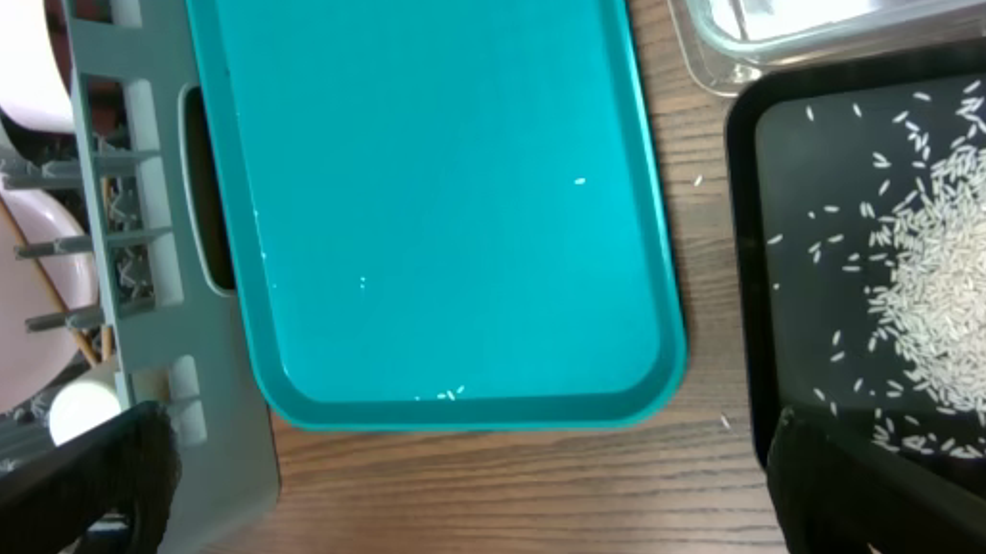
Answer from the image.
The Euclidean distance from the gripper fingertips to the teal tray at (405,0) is 0.327 m.
